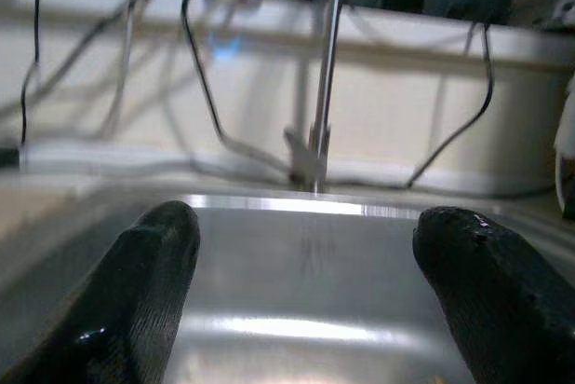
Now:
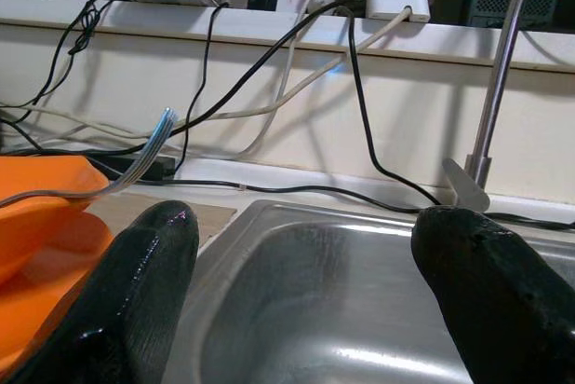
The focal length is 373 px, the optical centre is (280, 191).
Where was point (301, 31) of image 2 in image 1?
[139, 5]
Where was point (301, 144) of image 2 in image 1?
[159, 121]
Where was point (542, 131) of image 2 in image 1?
[377, 103]
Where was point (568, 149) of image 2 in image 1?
[399, 118]
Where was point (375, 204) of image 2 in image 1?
[233, 176]
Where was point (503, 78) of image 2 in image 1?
[332, 57]
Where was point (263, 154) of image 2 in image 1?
[121, 133]
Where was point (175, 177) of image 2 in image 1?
[18, 163]
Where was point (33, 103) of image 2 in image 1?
out of view
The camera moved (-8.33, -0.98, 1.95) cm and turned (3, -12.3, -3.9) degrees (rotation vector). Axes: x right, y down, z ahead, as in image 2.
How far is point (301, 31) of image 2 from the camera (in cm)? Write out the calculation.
Match in image 1: (139, 5)
Lens distortion: small
Without the rotation = (139, 5) rotated by (-3, 12.3, 3.9) degrees = (238, 32)
Shift in x = 238 - 301 = -63 px
Pixels from centre = 238 - 280 = -42 px
Depth = (focal length · move right - pixels from centre · move ahead) / shift = (373 · (-8.33) - (-42) · 1.95) / (-63) = (-3107.09 - (-81.9)) / (-63) = -3025.19 / (-63) = 48.0 cm
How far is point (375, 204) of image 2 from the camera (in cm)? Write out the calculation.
Match in image 1: (233, 176)
Lens distortion: small
Without the rotation = (233, 176) rotated by (-3, 12.3, 3.9) degrees = (314, 195)
Shift in x = 314 - 375 = -61 px
Pixels from centre = 314 - 280 = 34 px
Depth = (focal length · move right - pixels from centre · move ahead) / shift = (373 · (-8.33) - 34 · 1.95) / (-61) = (-3107.09 - 66.3) / (-61) = -3173.39 / (-61) = 52.0 cm
